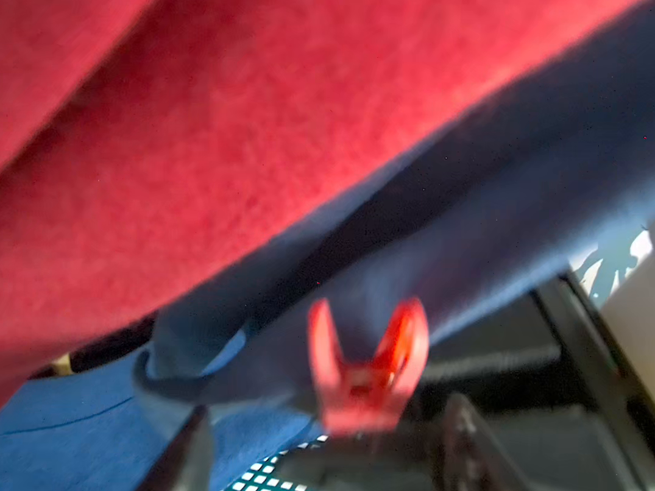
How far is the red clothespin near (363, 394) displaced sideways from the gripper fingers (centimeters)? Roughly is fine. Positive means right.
1
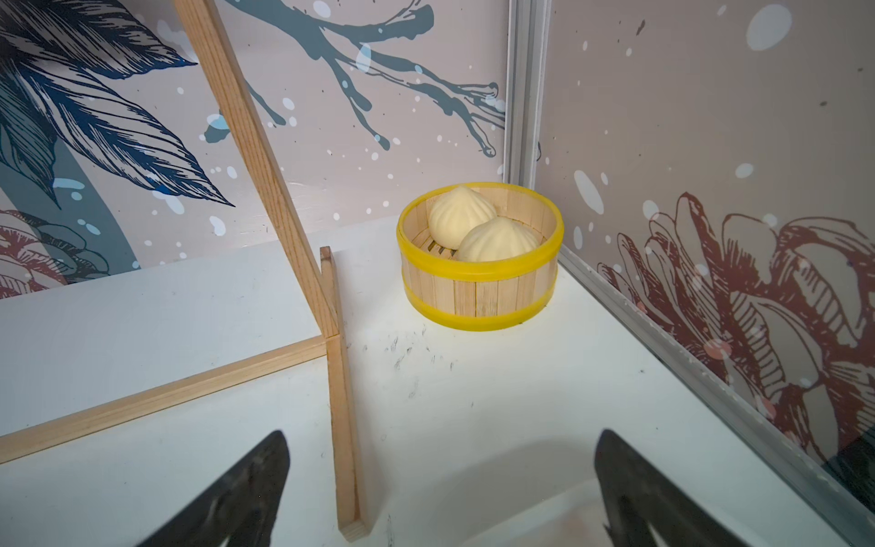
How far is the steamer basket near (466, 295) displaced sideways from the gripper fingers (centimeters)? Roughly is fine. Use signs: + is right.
2
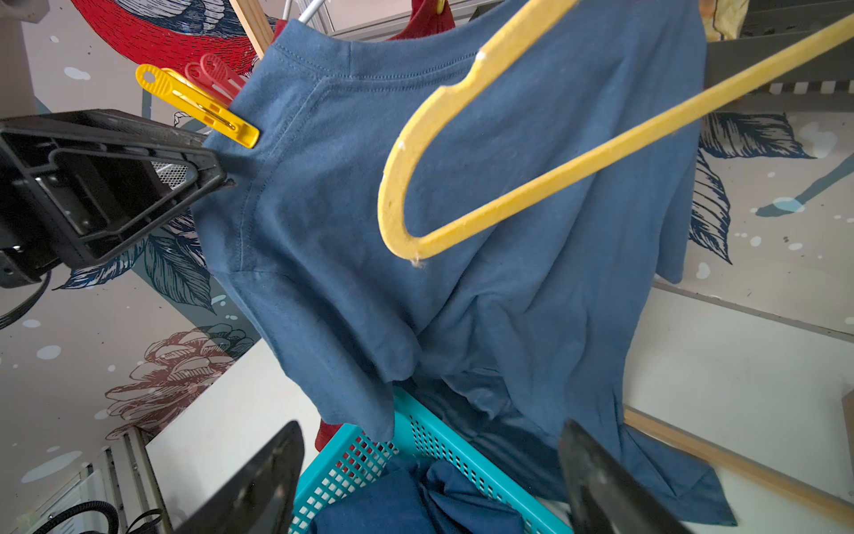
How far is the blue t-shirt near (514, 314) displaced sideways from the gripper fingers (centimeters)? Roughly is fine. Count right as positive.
10
